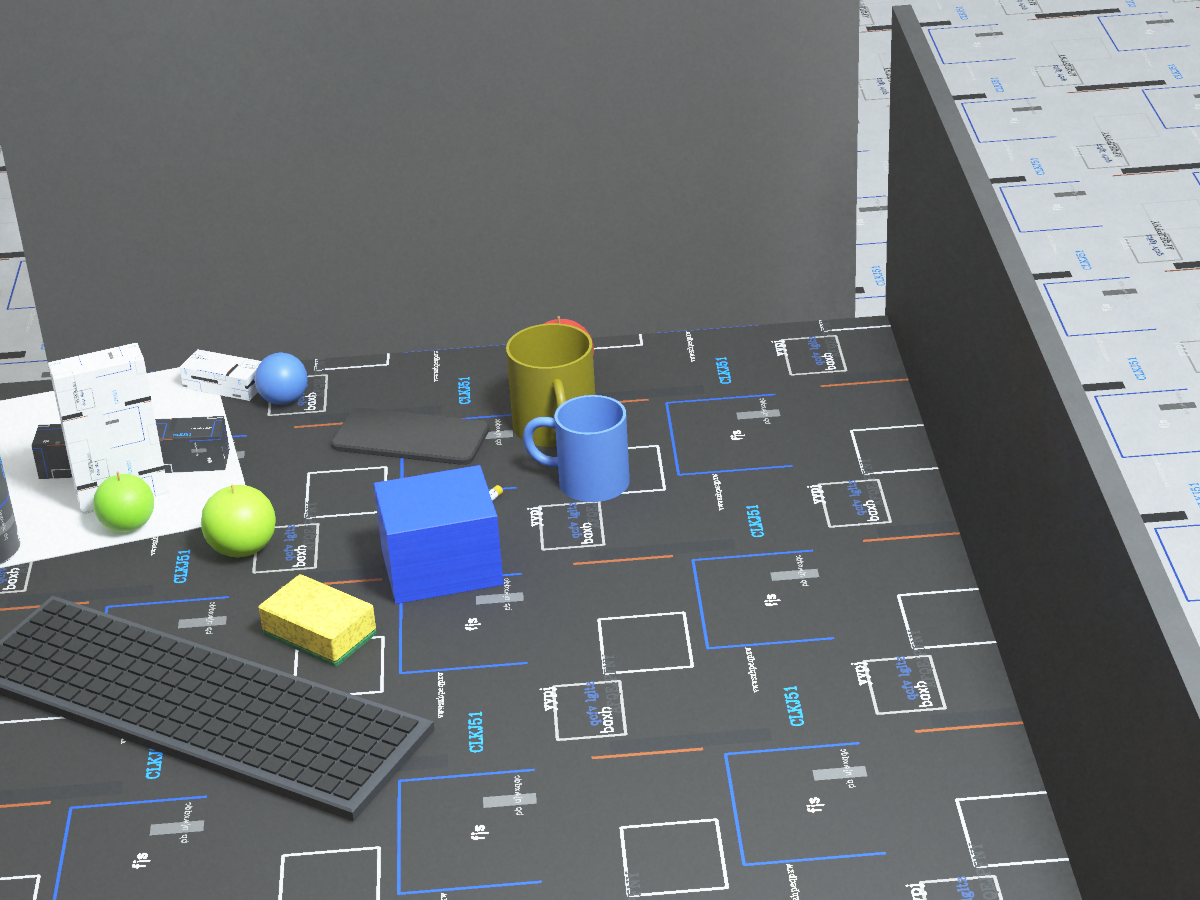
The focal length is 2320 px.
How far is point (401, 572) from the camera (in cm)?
219.8
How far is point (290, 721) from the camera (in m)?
2.055
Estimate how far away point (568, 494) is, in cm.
235.0
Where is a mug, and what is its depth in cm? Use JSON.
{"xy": [587, 447], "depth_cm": 230.4}
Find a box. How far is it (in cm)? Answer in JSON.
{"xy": [107, 420], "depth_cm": 231.9}
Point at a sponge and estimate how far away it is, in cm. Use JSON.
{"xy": [317, 620], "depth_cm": 214.4}
